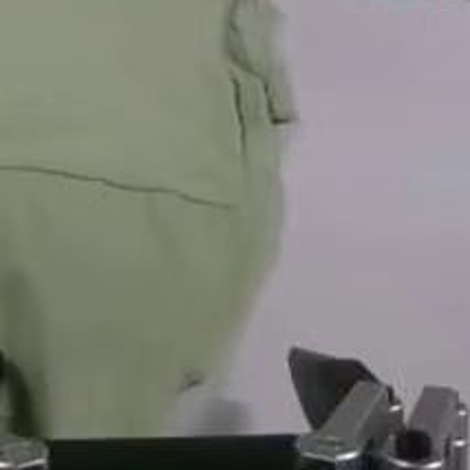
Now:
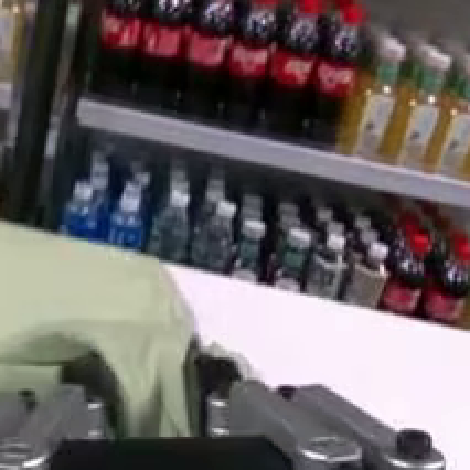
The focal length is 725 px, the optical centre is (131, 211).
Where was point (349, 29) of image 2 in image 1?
out of view
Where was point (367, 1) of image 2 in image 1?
out of view
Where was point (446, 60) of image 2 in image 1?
out of view
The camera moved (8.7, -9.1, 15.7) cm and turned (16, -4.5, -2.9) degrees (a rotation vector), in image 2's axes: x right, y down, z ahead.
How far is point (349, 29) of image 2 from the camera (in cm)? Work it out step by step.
Match in image 1: out of view, so can't triangulate
Estimated depth: about 115.3 cm
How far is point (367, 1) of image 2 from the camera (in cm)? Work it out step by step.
Match in image 1: out of view, so can't triangulate
Estimated depth: about 142.0 cm
